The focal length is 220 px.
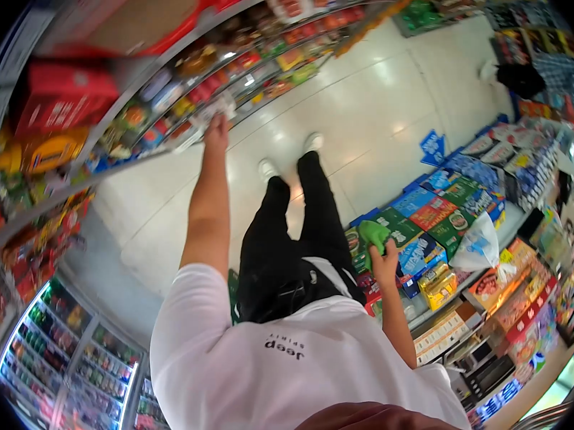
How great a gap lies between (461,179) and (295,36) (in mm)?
1353

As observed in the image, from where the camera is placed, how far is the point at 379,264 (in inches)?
19.56

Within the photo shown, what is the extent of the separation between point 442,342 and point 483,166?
1178mm

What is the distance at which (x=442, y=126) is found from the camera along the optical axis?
50.06 inches

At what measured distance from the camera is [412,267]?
0.922 m

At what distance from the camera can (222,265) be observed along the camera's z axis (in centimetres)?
33.4

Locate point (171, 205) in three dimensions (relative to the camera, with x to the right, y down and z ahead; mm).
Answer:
(-796, -65, 1370)

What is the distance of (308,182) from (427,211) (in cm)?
78.4

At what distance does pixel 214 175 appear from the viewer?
0.446m

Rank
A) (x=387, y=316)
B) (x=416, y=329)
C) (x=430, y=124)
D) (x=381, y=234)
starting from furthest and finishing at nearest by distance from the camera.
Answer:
(x=430, y=124) > (x=416, y=329) > (x=381, y=234) > (x=387, y=316)

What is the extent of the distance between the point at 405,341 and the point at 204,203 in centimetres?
53.0

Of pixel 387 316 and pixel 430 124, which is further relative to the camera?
pixel 430 124

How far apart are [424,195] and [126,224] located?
2034 mm

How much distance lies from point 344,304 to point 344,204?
3.869 feet

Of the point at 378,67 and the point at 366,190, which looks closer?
the point at 378,67

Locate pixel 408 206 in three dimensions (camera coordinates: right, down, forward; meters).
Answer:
(0.784, -0.056, 1.276)

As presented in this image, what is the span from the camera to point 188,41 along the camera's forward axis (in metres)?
0.189

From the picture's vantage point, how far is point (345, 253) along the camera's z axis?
696 millimetres

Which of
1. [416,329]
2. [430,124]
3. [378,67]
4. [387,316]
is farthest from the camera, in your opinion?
[430,124]

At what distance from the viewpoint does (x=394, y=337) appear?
1.335 feet

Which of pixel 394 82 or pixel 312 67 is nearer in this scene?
pixel 312 67

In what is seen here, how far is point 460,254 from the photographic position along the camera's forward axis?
31.56 inches

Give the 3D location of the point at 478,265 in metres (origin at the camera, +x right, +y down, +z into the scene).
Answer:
(0.975, 0.255, 0.783)
